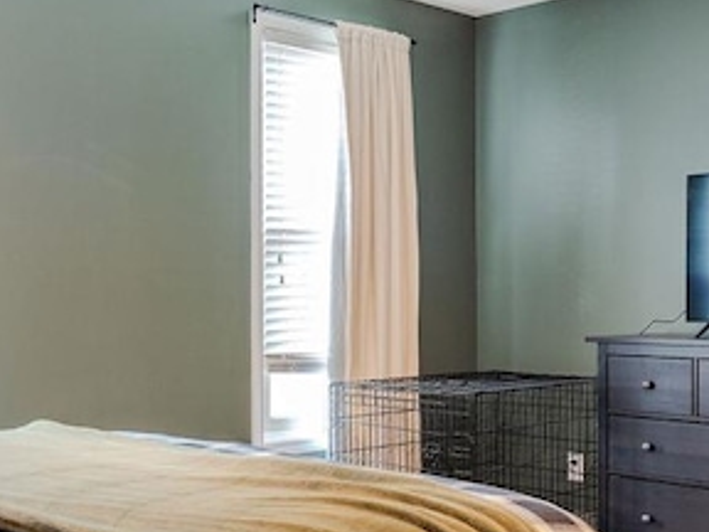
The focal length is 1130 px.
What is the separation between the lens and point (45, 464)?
7.38 feet

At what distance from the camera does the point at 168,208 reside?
14.3 ft

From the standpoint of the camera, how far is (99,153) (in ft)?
13.6

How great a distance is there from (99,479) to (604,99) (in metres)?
3.81

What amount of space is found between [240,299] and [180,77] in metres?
0.93

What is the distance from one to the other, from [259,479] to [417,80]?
373cm

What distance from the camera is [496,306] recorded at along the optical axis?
5782 mm

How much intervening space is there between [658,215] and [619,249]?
0.82 feet

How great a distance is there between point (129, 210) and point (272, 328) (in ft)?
2.93

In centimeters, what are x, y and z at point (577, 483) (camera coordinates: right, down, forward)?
(101, 98, 532)

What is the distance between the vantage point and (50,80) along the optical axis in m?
3.96

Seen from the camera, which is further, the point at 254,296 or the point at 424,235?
the point at 424,235

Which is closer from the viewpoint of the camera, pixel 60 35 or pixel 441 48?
pixel 60 35

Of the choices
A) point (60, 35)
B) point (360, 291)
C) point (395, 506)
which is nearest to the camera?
point (395, 506)

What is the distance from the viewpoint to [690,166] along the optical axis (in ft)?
16.5

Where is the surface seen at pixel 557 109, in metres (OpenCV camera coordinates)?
(0.98, -0.76, 5.53)

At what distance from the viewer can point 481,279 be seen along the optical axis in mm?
5839

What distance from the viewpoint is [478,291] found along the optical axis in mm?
5846

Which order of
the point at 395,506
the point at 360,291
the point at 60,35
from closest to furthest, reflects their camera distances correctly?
the point at 395,506, the point at 60,35, the point at 360,291

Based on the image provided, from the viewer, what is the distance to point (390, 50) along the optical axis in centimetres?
521

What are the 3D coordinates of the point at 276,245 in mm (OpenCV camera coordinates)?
(-333, -91, 4834)

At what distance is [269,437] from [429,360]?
1114 mm

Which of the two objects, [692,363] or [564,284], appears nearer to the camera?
[692,363]
